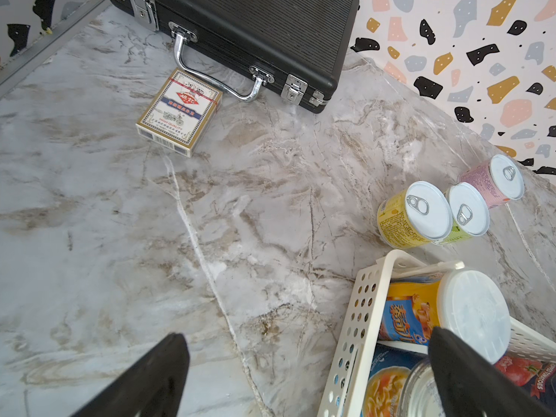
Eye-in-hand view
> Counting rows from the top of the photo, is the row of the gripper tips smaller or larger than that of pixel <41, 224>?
Larger.
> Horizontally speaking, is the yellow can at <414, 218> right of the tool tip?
Yes.
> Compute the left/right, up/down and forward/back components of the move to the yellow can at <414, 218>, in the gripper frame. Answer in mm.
Right 130 mm / down 70 mm / forward 206 mm.
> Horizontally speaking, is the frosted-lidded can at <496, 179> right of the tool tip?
Yes.
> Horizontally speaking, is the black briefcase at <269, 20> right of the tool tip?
No.
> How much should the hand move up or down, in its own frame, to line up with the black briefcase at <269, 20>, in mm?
Up 137 mm.
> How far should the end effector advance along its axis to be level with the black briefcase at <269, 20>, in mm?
Approximately 326 mm.
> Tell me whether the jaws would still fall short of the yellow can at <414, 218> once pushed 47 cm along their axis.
No.
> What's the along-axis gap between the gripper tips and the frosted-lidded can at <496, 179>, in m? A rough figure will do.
Approximately 0.31 m.
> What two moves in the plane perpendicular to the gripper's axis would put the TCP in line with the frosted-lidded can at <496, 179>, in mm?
Right 298 mm / down 63 mm.
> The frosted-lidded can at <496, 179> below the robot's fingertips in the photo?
No.
